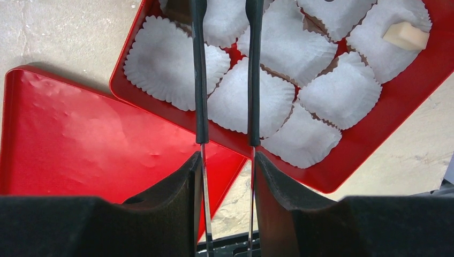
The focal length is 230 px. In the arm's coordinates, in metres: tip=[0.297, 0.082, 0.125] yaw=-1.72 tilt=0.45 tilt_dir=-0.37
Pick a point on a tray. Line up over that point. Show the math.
Tray: pixel (407, 90)
Going straight down, the gripper lands at: (219, 103)
Error right in the picture: about 0.190 m
Error up in the picture: about 0.013 m
Picture right, in the arm's axes = (cos(yaw), sin(yaw)) = (cos(-1.72), sin(-1.72)) = (-0.149, -0.989)
Picture up, in the arm's axes = (-sin(yaw), cos(yaw)) = (0.989, -0.149)
Move = error right * picture right + error up * picture up = 0.190 * (-0.149, -0.989) + 0.013 * (0.989, -0.149) = (-0.015, -0.190) m
New position = tip + move = (0.297, 0.082) + (-0.015, -0.190) = (0.282, -0.108) m
Length of the move = sqrt((-0.015)^2 + (-0.190)^2) = 0.191 m
Lined up before the move (within 0.02 m)? 0.191 >= 0.02, so no
